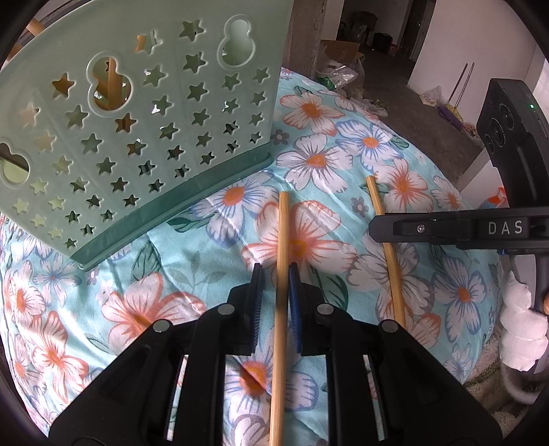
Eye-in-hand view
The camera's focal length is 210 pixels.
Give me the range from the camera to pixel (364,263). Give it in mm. 127mm.
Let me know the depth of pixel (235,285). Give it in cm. 11.3cm.
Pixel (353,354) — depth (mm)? 53mm.
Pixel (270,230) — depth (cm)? 13.2cm.
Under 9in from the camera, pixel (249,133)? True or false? True.
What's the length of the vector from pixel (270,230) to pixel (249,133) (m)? 0.066m.
